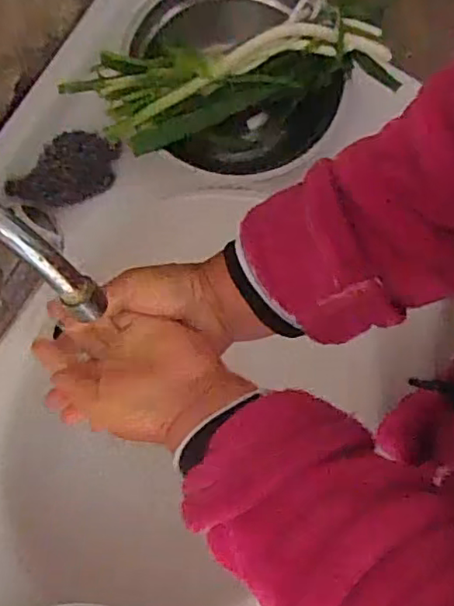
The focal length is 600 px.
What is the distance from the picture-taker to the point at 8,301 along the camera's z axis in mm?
514

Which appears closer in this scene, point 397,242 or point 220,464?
point 220,464

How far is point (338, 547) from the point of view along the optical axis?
0.28 m

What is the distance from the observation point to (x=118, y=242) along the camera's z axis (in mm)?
595

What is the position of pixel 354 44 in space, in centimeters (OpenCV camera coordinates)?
(11.0, -22.2, 55.1)

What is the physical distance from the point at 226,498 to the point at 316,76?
0.40 metres

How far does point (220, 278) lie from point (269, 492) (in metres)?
0.17

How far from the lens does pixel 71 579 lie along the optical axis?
1.568ft

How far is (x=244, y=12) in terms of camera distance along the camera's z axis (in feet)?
1.98

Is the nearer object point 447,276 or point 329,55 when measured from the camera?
point 447,276

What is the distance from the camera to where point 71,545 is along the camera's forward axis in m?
0.49

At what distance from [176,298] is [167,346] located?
43 millimetres

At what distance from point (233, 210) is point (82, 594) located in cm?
37.8

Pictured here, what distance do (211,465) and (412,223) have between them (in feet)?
0.57

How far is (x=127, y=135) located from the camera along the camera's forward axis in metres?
0.54

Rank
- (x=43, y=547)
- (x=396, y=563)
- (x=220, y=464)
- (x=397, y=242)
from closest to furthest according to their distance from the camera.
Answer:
1. (x=396, y=563)
2. (x=220, y=464)
3. (x=397, y=242)
4. (x=43, y=547)

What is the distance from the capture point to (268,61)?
550 millimetres

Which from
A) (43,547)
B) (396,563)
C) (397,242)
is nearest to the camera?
(396,563)

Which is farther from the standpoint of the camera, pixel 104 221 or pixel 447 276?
pixel 104 221

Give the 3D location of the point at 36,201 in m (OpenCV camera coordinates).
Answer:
(-0.174, -0.092, 0.557)

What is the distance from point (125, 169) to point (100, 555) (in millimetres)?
346

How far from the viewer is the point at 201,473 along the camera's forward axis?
32.0 cm

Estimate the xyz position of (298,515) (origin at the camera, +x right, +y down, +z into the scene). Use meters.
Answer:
(0.036, 0.106, 0.293)
